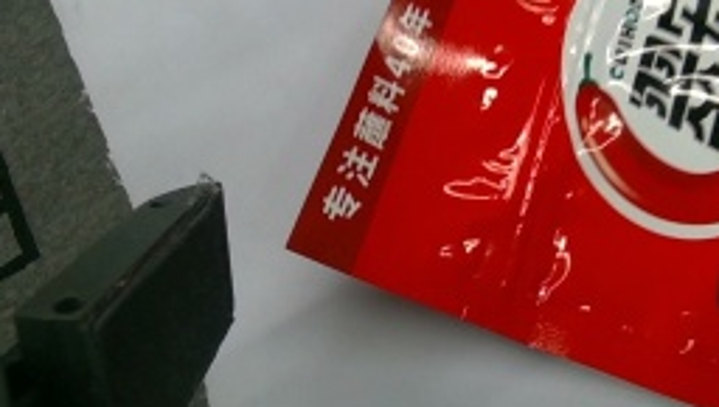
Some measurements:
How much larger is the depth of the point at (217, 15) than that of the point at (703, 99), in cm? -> 3.8 cm
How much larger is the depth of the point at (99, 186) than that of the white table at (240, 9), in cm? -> 72.7 cm
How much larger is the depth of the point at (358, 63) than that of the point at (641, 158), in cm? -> 2.8 cm
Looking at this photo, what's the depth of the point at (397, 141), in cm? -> 13.2 cm
